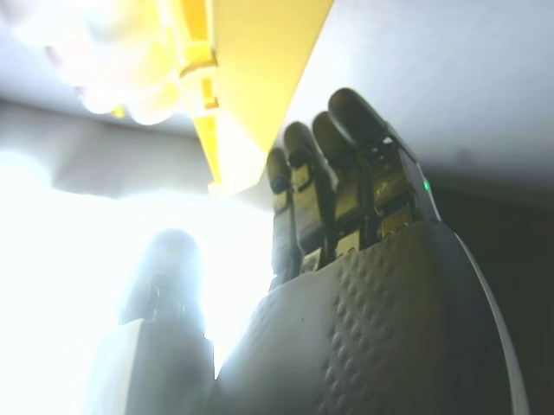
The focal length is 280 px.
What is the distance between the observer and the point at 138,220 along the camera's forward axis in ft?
1.463

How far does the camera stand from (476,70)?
210 millimetres

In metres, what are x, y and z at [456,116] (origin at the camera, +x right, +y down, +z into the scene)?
(0.149, -0.097, 0.265)

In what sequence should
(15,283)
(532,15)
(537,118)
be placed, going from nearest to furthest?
1. (532,15)
2. (537,118)
3. (15,283)

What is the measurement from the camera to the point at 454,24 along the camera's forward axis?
7.02 inches

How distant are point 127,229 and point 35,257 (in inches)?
5.64

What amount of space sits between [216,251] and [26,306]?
11.62 inches

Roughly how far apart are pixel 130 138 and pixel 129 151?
0.021 meters

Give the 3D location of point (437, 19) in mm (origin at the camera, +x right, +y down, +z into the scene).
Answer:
(89, -127, 178)

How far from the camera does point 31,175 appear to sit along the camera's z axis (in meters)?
0.437

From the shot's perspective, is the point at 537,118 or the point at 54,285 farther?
the point at 54,285

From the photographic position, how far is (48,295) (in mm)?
424

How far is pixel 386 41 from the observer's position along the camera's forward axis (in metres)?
0.201

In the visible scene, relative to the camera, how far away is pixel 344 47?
21.4 centimetres

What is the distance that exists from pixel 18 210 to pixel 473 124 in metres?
0.624

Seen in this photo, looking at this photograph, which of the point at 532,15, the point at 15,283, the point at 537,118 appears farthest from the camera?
the point at 15,283

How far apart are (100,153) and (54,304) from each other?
0.242m

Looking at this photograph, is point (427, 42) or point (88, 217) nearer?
point (427, 42)

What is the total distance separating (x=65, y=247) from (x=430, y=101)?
1.726 feet

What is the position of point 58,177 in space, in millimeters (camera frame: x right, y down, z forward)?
(-371, -67, 440)

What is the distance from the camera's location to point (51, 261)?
42.8 centimetres

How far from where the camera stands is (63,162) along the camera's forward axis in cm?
44.2

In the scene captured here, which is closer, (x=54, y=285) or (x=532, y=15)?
(x=532, y=15)
